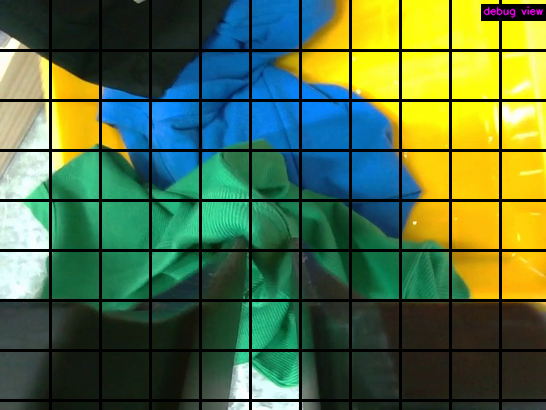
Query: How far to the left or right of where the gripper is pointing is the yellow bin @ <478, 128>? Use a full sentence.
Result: Taken left-right from the claw, the yellow bin @ <478, 128> is located 5.5 inches right.
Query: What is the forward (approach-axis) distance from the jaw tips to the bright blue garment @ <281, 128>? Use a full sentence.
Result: The fingertips would come level with the bright blue garment @ <281, 128> after a forward move of 5.0 inches.
